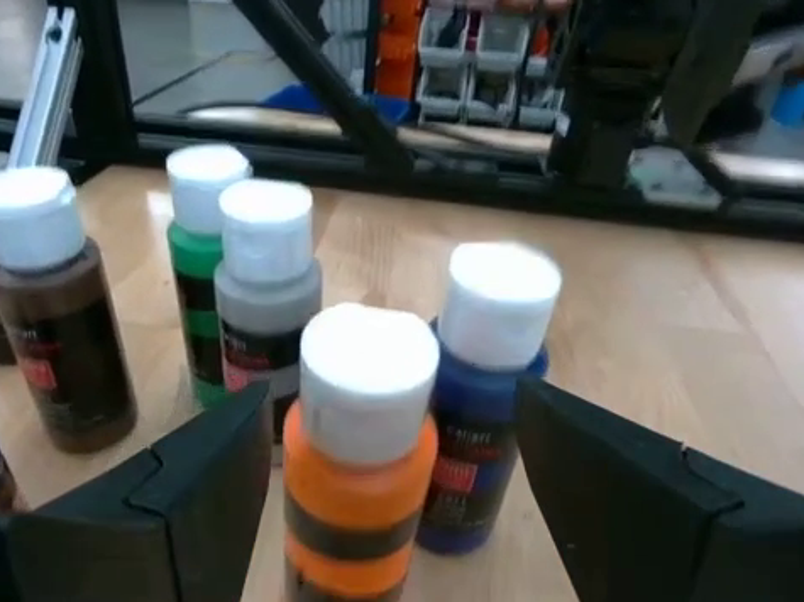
If the green bottle at (207, 168) stays put and the white cap at (368, 347) is nudged sideways toward it, is the white cap at (368, 347) nudged right or left? Answer: Left
If the arm picks up objects in order from the right of the image to the left, which does it grab first, the white cap at (368, 347) or the green bottle at (207, 168)? Answer: The white cap
